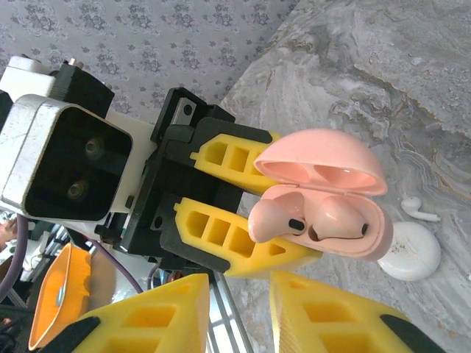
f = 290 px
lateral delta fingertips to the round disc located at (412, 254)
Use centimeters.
right 14.2

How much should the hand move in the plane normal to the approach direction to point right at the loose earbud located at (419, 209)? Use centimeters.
right 16.6, down 6.6

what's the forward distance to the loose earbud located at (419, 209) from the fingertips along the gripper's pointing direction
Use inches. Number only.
6.0

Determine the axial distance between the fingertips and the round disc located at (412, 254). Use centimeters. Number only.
11.2

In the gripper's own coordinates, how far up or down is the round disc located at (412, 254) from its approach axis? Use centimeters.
down 8.3

